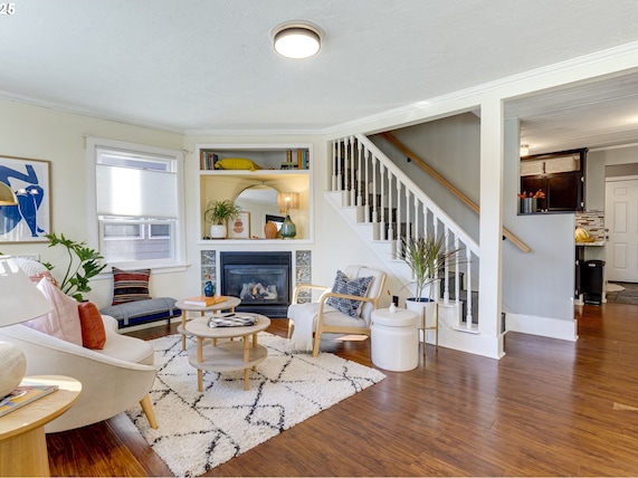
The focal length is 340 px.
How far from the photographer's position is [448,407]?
230 cm

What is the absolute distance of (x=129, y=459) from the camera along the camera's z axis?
180cm

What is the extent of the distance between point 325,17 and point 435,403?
2646mm

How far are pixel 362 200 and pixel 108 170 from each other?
3.16 meters

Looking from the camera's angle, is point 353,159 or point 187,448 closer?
point 187,448

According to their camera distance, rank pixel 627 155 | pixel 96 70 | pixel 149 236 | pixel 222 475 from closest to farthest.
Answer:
1. pixel 222 475
2. pixel 96 70
3. pixel 149 236
4. pixel 627 155

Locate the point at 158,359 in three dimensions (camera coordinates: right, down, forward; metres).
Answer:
(-1.48, 1.11, 3.15)

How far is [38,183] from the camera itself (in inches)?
139

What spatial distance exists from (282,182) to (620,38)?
3.90 metres

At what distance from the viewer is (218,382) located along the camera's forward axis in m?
2.67

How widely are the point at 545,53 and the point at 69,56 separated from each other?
3.64 metres

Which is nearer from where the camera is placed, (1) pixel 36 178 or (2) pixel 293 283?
(1) pixel 36 178

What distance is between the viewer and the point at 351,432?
2.02 m

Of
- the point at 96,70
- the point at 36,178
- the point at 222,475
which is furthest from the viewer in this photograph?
the point at 36,178

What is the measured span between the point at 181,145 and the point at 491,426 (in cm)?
464

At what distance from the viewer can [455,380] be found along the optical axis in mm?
2707

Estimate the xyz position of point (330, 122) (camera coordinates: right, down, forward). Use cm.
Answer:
(14, -148, 431)

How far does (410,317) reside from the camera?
2.92 m

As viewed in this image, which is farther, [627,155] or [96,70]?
[627,155]

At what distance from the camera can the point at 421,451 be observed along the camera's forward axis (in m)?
1.84

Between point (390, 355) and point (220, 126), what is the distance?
3.52 meters

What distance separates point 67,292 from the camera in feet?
12.1

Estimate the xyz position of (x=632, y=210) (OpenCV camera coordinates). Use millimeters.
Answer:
(6209, -562, 6658)
